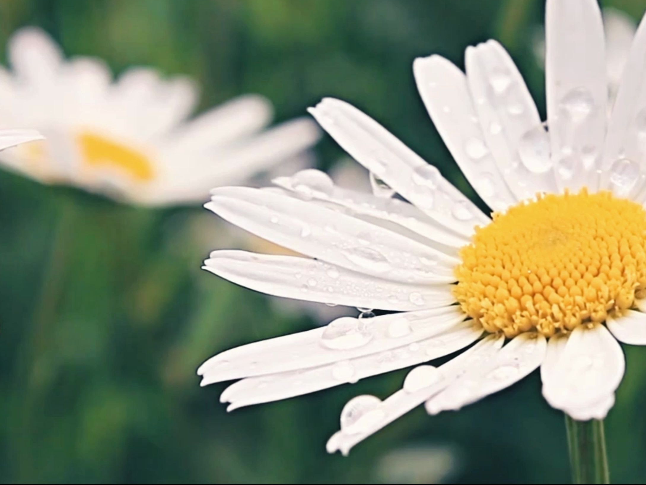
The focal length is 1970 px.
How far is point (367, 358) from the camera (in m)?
0.141
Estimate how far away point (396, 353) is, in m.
0.143
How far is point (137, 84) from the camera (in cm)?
24.2
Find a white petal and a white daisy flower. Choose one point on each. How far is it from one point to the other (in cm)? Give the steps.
White petal: at (328, 345), depth ~ 14.1 cm
White daisy flower: at (547, 226), depth ~ 15.6 cm
Gap across the image ~ 1.8 cm
Depth gap = 15.6 - 14.1 = 1.5 cm
Distance = sqrt(gap across the image**2 + depth gap**2) = sqrt(1.8**2 + 1.5**2) = 2.3 cm
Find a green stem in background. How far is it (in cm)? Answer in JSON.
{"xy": [42, 333], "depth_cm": 20.0}
